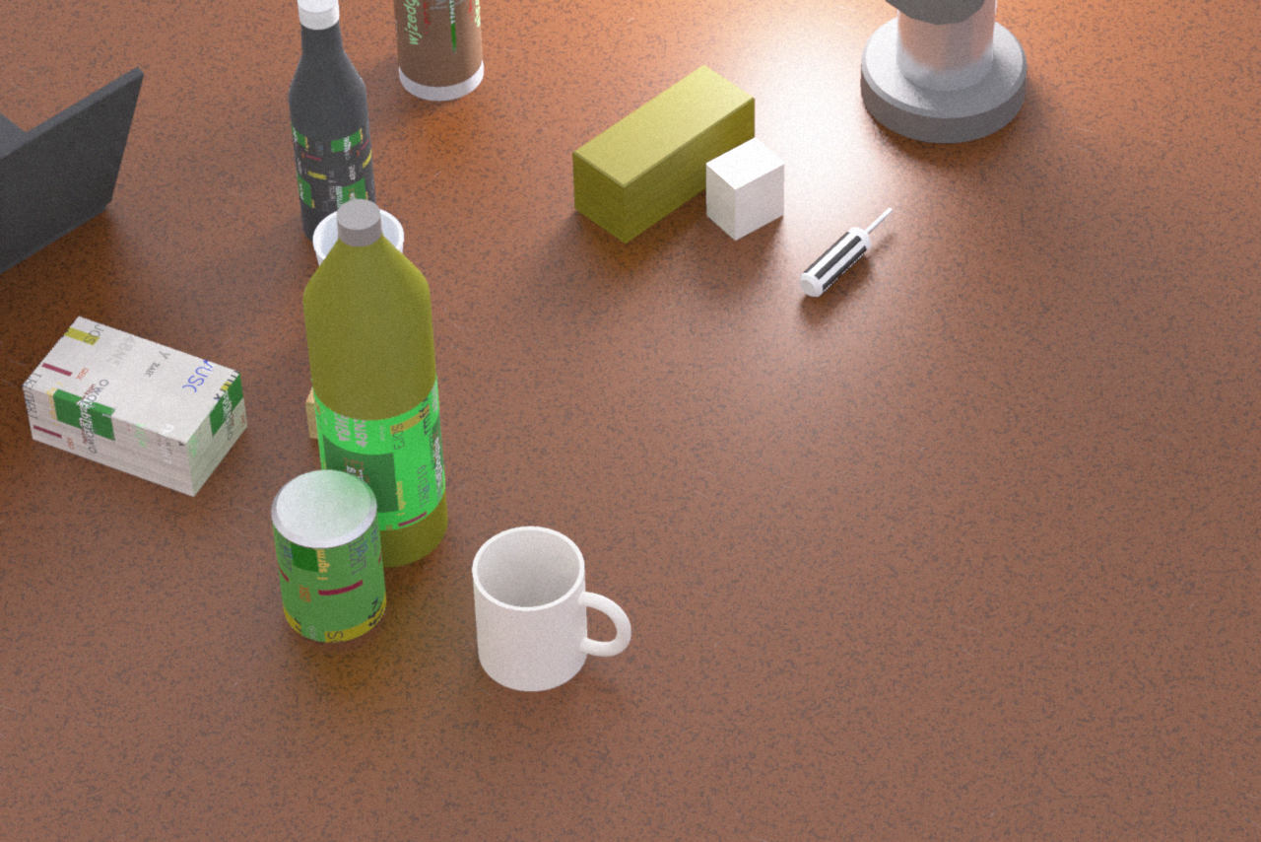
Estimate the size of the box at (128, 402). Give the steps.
True size: about 15.8 cm
Endpoints: (35, 369), (236, 441)
Size in pixels = sqrt((236 - 35)^2 + (441 - 369)^2) = 214 px
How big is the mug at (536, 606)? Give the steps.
True size: about 11.4 cm
Endpoints: (497, 534), (573, 676)
Size in pixels = sqrt((573 - 497)^2 + (676 - 534)^2) = 161 px
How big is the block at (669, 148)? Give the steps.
True size: about 16.4 cm
Endpoints: (579, 211), (748, 94)
Size in pixels = sqrt((748 - 579)^2 + (211 - 94)^2) = 206 px
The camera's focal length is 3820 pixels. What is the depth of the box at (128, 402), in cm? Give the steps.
Depth = focal length * true size / size in pixels = 3820 * 15.8 / 214 = 282.0 cm
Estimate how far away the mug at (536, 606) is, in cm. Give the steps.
Depth = focal length * true size / size in pixels = 3820 * 11.4 / 161 = 270.5 cm
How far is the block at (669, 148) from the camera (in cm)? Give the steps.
Depth = focal length * true size / size in pixels = 3820 * 16.4 / 206 = 304.1 cm
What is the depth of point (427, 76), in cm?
311.2
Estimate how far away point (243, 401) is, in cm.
285.8
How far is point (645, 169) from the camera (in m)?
2.975
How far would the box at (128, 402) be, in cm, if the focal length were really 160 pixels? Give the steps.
Depth = focal length * true size / size in pixels = 160 * 15.8 / 214 = 11.8 cm
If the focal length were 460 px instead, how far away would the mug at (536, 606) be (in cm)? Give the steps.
Depth = focal length * true size / size in pixels = 460 * 11.4 / 161 = 32.6 cm
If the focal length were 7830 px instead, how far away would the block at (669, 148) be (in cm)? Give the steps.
Depth = focal length * true size / size in pixels = 7830 * 16.4 / 206 = 623.4 cm
